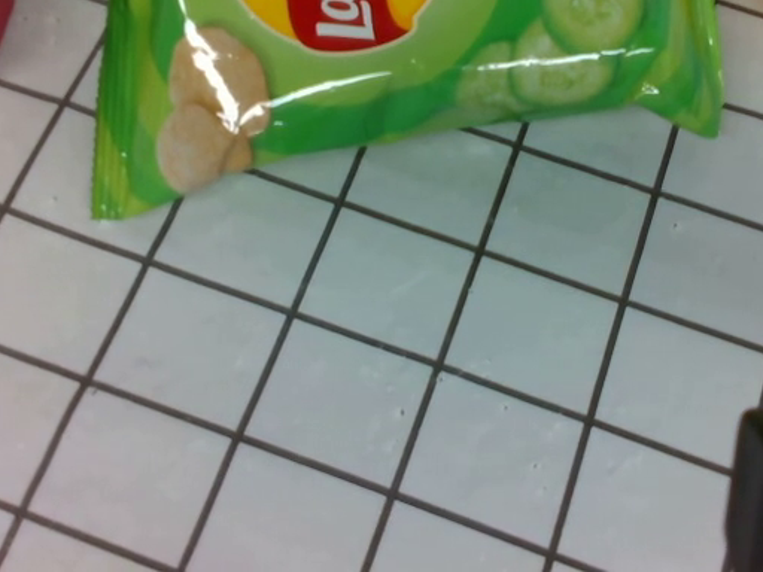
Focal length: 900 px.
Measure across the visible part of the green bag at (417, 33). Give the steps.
Physical size ≈ 19.2 cm
Opposite edges: (107, 37), (716, 30)
Apparent size = √((716 − 107)² + (37 − 30)²) = 609 px
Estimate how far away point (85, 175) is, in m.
0.29
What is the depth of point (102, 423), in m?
0.27
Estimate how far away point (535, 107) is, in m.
0.28
